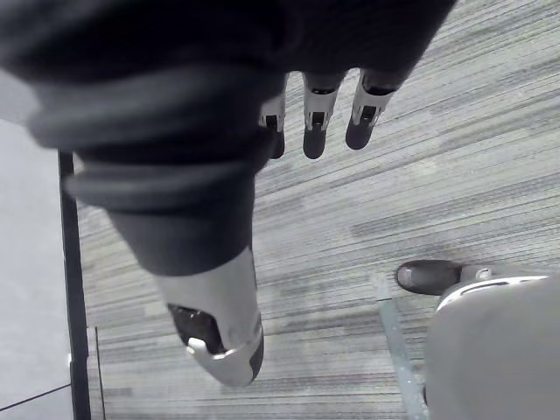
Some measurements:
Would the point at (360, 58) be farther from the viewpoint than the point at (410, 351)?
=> no
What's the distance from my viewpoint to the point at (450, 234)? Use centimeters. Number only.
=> 52.3
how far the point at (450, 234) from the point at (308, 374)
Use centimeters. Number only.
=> 42.8
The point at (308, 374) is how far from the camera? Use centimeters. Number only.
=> 59.2
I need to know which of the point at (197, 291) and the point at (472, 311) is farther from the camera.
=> point at (472, 311)
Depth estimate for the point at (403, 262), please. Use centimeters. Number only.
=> 54.8
